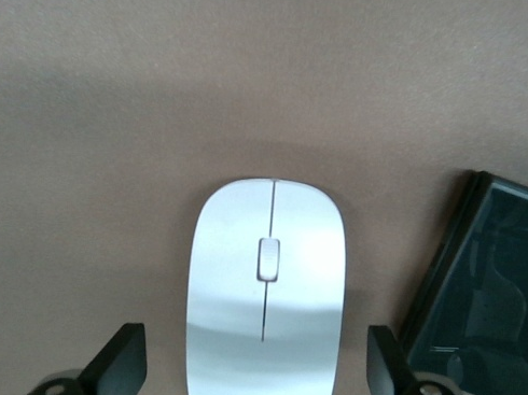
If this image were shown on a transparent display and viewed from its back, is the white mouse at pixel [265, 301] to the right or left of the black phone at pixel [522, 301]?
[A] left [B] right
B
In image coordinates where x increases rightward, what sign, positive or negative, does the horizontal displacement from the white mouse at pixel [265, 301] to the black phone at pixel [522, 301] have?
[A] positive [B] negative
A
